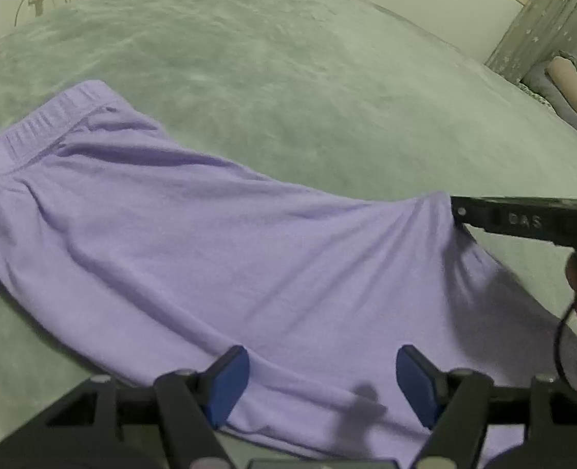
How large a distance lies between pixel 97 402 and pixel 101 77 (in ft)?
0.839

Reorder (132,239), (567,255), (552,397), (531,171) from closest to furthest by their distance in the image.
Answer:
(552,397), (132,239), (567,255), (531,171)

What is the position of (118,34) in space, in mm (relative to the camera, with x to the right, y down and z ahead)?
(-168, -196, 308)

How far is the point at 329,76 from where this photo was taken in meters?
0.417

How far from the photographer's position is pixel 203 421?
7.3 cm

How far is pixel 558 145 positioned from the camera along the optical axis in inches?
31.49

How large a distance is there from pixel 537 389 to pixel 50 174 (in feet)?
0.703

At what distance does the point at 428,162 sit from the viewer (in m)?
0.358

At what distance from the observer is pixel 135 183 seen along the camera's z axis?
7.24 inches

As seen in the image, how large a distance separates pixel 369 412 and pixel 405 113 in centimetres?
37.7

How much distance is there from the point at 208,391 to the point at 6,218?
119mm

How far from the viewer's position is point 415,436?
149 millimetres

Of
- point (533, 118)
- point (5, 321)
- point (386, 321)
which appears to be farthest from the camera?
point (533, 118)

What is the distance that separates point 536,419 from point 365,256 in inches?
5.99

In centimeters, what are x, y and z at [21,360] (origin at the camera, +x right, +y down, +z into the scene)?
(-10.3, 4.5, 11.4)

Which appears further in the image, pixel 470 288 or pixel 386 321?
pixel 470 288

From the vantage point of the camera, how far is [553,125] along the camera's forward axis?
3.284 feet

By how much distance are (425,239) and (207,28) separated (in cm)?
34.1

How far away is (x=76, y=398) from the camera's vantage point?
0.077 meters

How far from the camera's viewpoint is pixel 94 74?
0.249m

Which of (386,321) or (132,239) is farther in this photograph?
(386,321)

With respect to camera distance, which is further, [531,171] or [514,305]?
[531,171]

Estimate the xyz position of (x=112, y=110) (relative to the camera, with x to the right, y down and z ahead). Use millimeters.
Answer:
(-99, -70, 189)
